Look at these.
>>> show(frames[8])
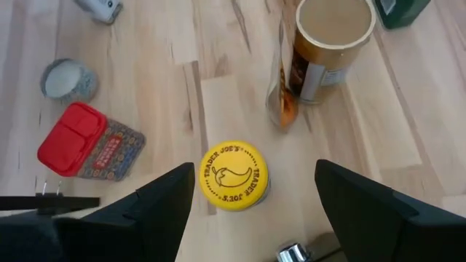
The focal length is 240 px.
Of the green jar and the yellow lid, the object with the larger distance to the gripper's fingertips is the green jar.
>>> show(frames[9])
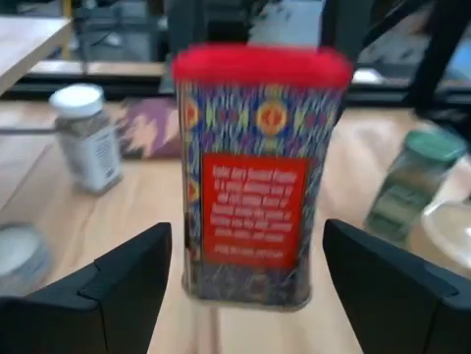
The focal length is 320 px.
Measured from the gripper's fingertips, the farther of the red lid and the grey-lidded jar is the grey-lidded jar.
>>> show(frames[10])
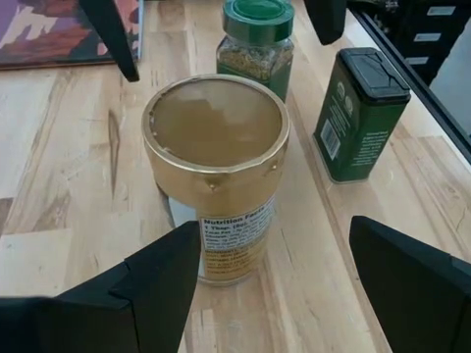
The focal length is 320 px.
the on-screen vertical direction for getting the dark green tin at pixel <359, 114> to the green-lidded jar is up
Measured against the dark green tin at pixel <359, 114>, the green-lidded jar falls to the left in the image.
